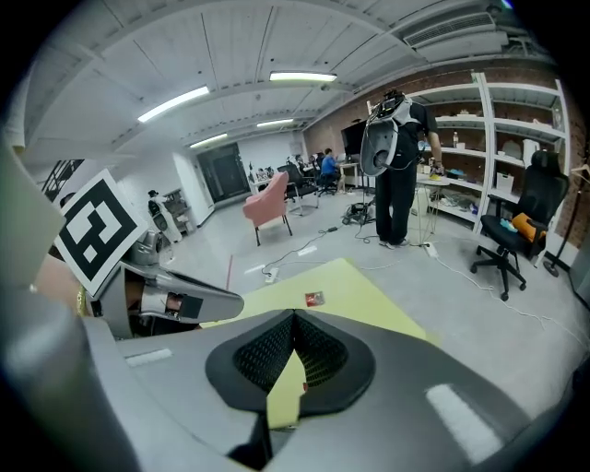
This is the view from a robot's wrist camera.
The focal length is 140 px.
Can you tell if the point at (x=278, y=358) is closer to the camera than the point at (x=341, y=131)? (Y/N)

Y

The point at (x=398, y=206) and the point at (x=213, y=122): which of them is farther from the lens?

point at (x=213, y=122)

What's the as-the-crow-flies distance from the point at (x=211, y=230) to the point at (x=277, y=346)? (Unit: meters)

3.59

How far does the camera sit from the point at (x=336, y=207)? (Unit: meters)

2.58

Give me the depth of the point at (x=277, y=346). (Unit: meters)

0.08

From where this photo was taken, how far away is the point at (x=211, y=230)? (Unit: meters)

3.05

